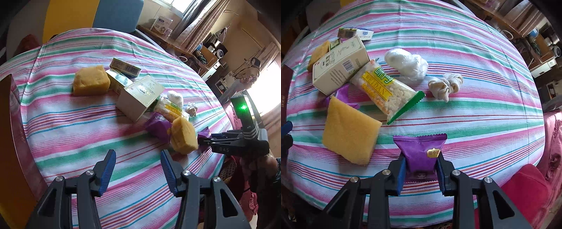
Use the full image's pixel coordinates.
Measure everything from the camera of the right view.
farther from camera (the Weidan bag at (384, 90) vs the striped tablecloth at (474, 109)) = striped tablecloth
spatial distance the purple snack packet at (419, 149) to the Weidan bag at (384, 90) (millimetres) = 84
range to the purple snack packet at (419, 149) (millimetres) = 101
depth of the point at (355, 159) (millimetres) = 95
